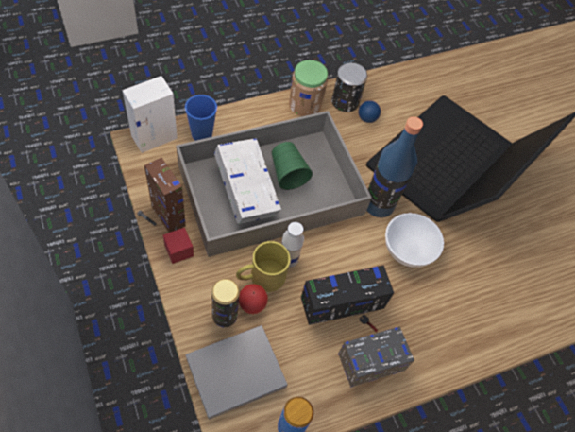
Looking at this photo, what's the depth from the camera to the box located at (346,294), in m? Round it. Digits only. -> 1.2
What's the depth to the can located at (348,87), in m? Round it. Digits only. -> 1.5
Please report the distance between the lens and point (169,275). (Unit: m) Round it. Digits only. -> 1.3
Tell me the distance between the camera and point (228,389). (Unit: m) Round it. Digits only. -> 1.2
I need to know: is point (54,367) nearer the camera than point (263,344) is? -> no
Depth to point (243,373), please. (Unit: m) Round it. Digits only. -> 1.2
